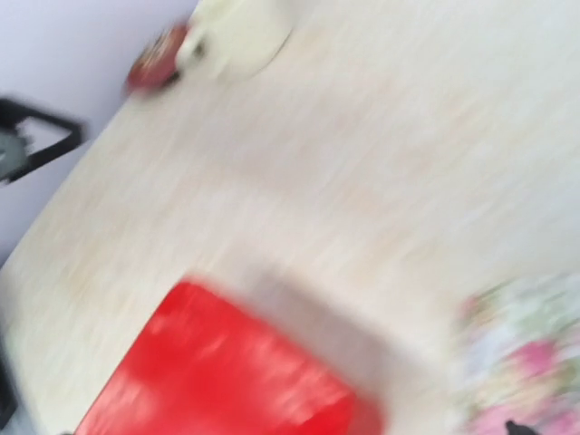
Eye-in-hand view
What's the depth of the surface at (335, 102) in this frame?
Answer: The surface at (335, 102) sits about 45.9 cm away.
Of the surface at (232, 152) and the surface at (361, 362), which is a longer way from the camera?
Answer: the surface at (232, 152)
What depth does the camera see the surface at (552, 155) at?
Answer: I'd say 31.3 cm.
Can you tell if the surface at (525, 215) is closer to the camera than the surface at (25, 367)?
Answer: yes
What's the depth of the surface at (383, 358) in this frame?
Answer: Close to 30.7 cm.
